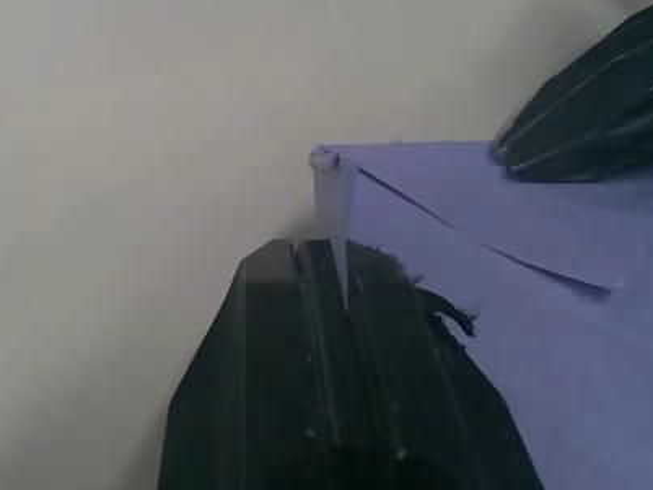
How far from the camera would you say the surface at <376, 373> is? 63 millimetres
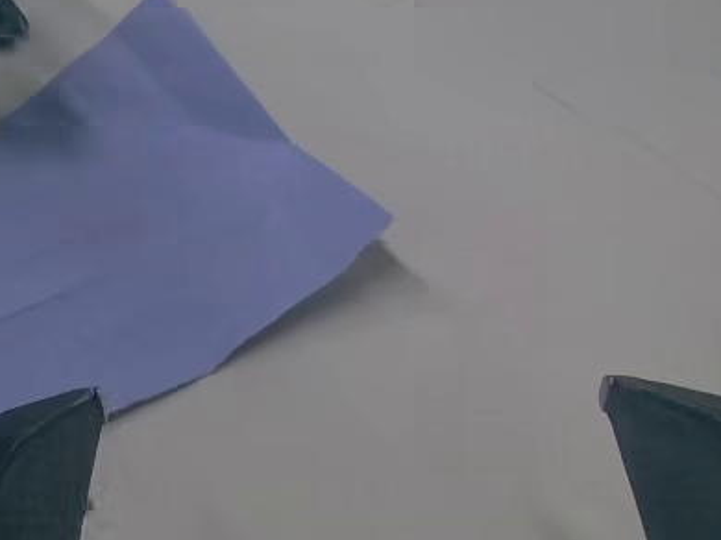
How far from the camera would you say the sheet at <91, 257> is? 204 millimetres
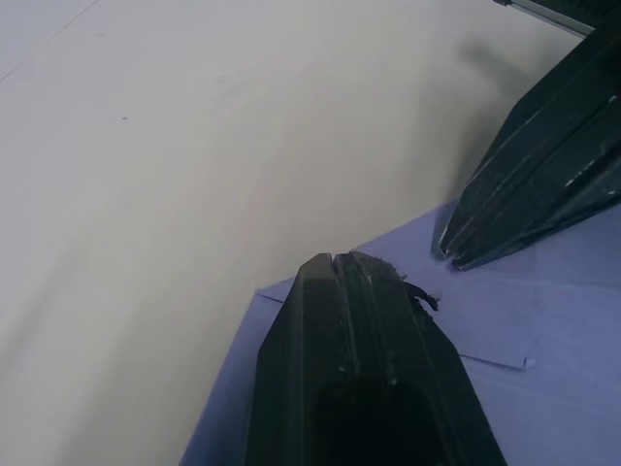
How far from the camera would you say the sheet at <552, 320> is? 86 millimetres
